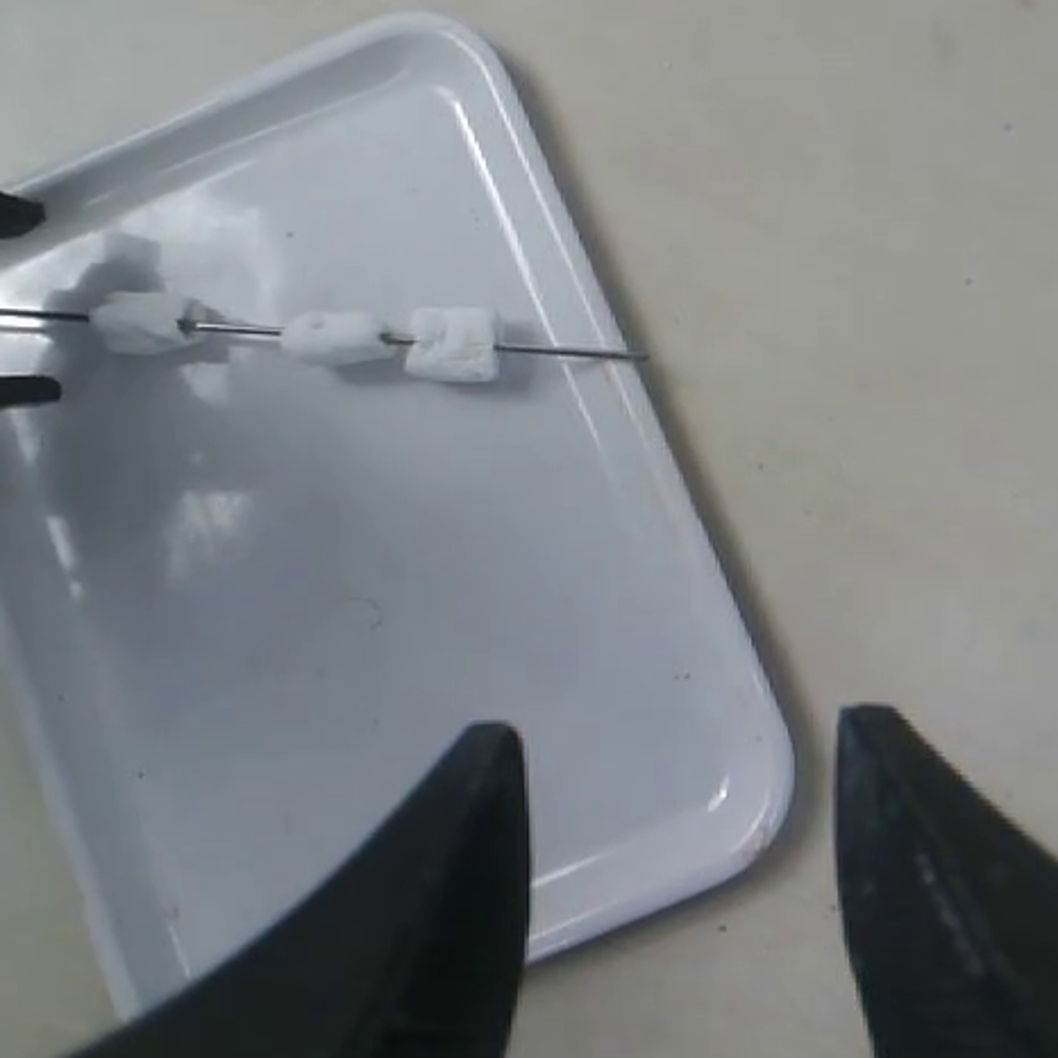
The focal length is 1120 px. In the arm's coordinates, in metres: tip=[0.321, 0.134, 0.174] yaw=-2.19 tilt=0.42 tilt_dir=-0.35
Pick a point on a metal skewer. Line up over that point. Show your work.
Metal skewer: pixel (552, 350)
Going straight down, the gripper lands at: (742, 657)
Gap right in the image ≈ -0.057 m
Gap up in the image ≈ 0.086 m
Image right, in the arm's axes = (cos(yaw), sin(yaw)) = (cos(-2.19), sin(-2.19)) = (-0.580, -0.814)
Image up, in the arm's axes = (-sin(yaw), cos(yaw)) = (0.814, -0.580)
Move = gap right · image right + gap up · image up = -0.057 · (-0.580, -0.814) + 0.086 · (0.814, -0.580) = (0.103, -0.003) m
Goal = tip + move = (0.321, 0.134) + (0.103, -0.003) = (0.424, 0.131) m
Distance to move = √(0.103² + (-0.003)²) = 0.103 m
Lined up already (within 0.02 m)? 0.103 ≥ 0.02, so no
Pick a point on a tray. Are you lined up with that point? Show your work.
Tray: pixel (271, 573)
Going straight down, the gripper lands at: (742, 657)
Gap right in the image ≈ -0.137 m
Gap up in the image ≈ 0.020 m
Image right, in the arm's axes = (cos(yaw), sin(yaw)) = (cos(-2.19), sin(-2.19)) = (-0.580, -0.814)
Image up, in the arm's axes = (-sin(yaw), cos(yaw)) = (0.814, -0.580)
Move = gap right · image right + gap up · image up = -0.137 · (-0.580, -0.814) + 0.020 · (0.814, -0.580) = (0.096, 0.100) m
Goal = tip + move = (0.321, 0.134) + (0.096, 0.100) = (0.417, 0.234) m
Distance to move = √(0.096² + 0.100²) = 0.139 m
Lined up (within 0.02 m)? 0.139 ≥ 0.02, so no
